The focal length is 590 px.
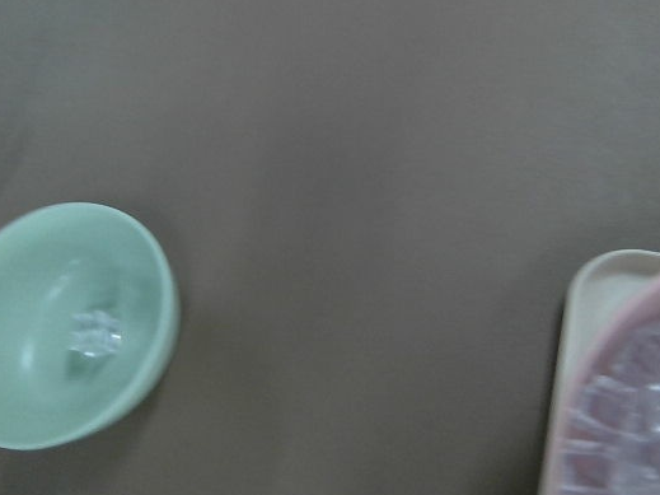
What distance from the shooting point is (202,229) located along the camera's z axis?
37.1 cm

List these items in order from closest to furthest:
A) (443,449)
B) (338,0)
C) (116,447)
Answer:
1. (443,449)
2. (116,447)
3. (338,0)

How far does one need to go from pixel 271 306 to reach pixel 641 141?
0.805 feet

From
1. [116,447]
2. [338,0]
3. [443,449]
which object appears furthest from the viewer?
[338,0]

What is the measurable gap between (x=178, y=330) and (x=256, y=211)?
0.282 ft

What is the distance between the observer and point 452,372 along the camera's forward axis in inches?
12.72

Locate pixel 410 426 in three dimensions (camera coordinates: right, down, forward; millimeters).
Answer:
(43, 96, 317)

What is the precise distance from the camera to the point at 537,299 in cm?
33.1

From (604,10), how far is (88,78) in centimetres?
36.1

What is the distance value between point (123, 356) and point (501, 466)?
219 mm

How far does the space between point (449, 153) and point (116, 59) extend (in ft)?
0.818

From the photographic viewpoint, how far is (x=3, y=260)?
0.352m

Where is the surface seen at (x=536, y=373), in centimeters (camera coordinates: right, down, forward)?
(11.1, 6.8, 31.7)

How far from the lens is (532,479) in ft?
0.987

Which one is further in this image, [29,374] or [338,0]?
[338,0]

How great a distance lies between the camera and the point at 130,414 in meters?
0.338

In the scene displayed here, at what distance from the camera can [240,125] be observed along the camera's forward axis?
15.49 inches

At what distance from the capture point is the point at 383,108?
38.4 cm

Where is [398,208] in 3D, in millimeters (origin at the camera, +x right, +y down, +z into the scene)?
(42, -24, 360)

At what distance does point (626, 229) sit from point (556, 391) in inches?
4.11

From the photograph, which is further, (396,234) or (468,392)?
(396,234)

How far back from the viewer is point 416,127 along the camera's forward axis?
1.236ft

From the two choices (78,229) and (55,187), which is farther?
(55,187)
